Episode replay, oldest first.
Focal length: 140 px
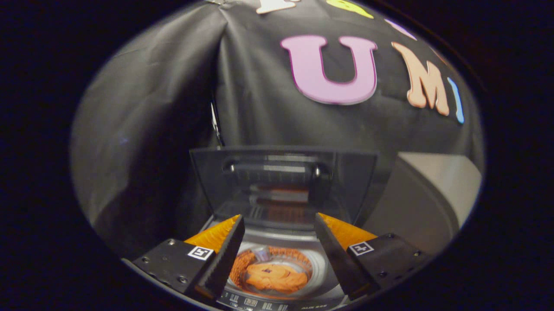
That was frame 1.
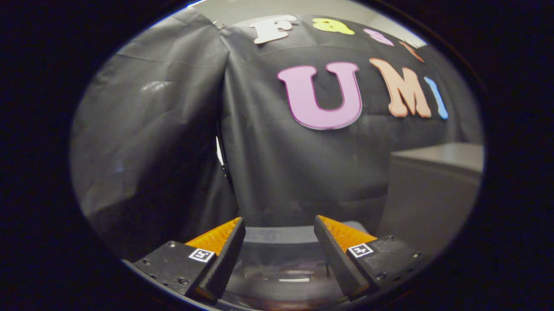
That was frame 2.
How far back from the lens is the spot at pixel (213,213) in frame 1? From the look of it, the spot at pixel (213,213) in frame 1 is 34.5 centimeters from the camera.
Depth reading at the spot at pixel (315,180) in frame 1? From where the picture was taken, the spot at pixel (315,180) in frame 1 is about 24.7 centimeters away.
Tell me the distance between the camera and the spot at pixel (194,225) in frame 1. From the look of it, the spot at pixel (194,225) in frame 1 is 34.2 centimeters from the camera.
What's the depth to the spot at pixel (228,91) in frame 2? Relative to the camera, the spot at pixel (228,91) in frame 2 sits at a depth of 38.5 centimeters.
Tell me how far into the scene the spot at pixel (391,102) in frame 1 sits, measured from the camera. The spot at pixel (391,102) in frame 1 lies at roughly 32.1 centimeters from the camera.
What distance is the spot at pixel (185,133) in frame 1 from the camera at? Relative to the camera, the spot at pixel (185,133) in frame 1 sits at a depth of 29.8 centimeters.
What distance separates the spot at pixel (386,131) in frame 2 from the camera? The distance from the camera to the spot at pixel (386,131) in frame 2 comes out to 34.5 centimeters.
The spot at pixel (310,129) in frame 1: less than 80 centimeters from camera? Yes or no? yes
